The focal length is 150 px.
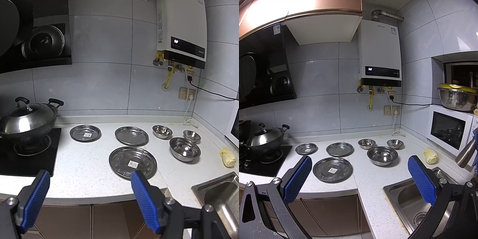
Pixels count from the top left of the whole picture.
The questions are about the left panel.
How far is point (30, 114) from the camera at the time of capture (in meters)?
0.54

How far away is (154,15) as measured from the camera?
769mm

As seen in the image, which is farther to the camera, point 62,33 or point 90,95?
point 90,95

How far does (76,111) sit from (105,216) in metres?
0.65

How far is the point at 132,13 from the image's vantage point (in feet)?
2.41

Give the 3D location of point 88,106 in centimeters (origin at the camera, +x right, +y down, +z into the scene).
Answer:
(-19.9, -8.3, 91.8)

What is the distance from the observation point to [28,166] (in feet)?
1.68

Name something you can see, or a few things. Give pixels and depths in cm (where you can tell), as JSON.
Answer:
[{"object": "black glass gas hob", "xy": [5, 153]}, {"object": "white speckled stone table", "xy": [88, 168], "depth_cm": 57.3}, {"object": "lidded steel wok", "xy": [26, 123], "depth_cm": 51.3}]

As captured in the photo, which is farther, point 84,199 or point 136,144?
point 136,144

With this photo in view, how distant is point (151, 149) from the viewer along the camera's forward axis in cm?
74.9

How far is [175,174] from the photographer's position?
23.26 inches

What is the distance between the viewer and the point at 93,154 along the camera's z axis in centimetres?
66.3

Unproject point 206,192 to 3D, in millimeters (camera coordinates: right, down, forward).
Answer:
(404, 299, 497)

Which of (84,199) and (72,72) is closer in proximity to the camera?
(84,199)

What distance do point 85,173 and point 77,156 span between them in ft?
0.39

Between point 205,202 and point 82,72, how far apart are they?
92.2 cm

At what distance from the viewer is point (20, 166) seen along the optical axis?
0.50 meters

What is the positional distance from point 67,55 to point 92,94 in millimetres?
294
